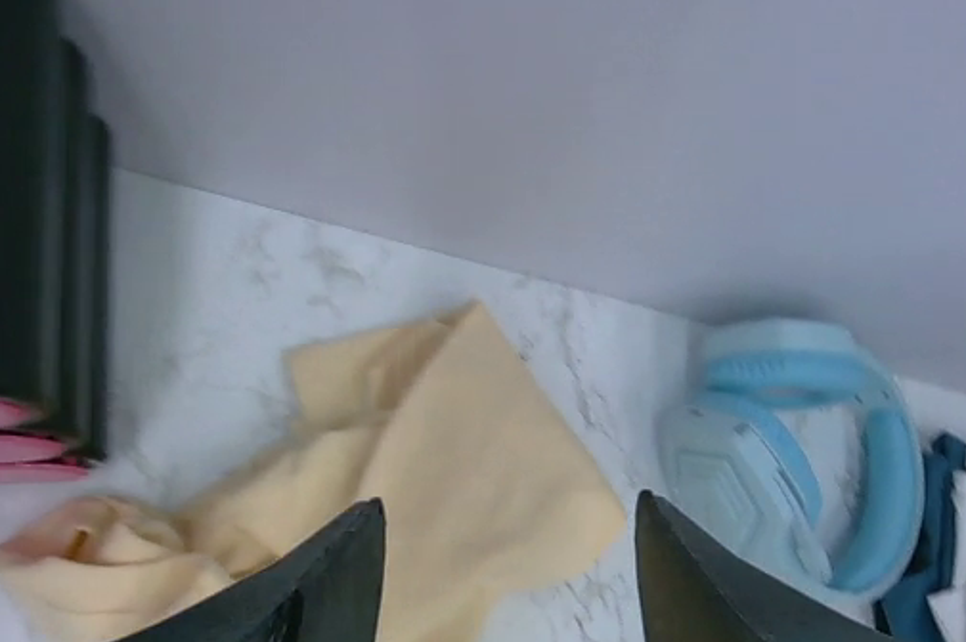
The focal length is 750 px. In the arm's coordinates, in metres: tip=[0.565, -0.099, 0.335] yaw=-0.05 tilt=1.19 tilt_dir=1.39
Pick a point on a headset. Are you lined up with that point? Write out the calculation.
Headset: at (741, 476)
Going straight down, the gripper lands at: (342, 599)
Error right in the picture ≈ 0.217 m
Error up in the picture ≈ 0.069 m
Picture right, in the arm's axes = (cos(yaw), sin(yaw)) = (cos(-0.05), sin(-0.05)) = (0.999, -0.050)
Picture up, in the arm's axes = (-sin(yaw), cos(yaw)) = (0.050, 0.999)
Move = error right × picture right + error up × picture up = 0.217 × (0.999, -0.050) + 0.069 × (0.050, 0.999) = (0.220, 0.058) m
Target = tip + move = (0.565, -0.099) + (0.220, 0.058) = (0.785, -0.041) m
Length of the move = √(0.220² + 0.058²) = 0.228 m
Lined up (within 0.02 m)? 0.228 ≥ 0.02, so no
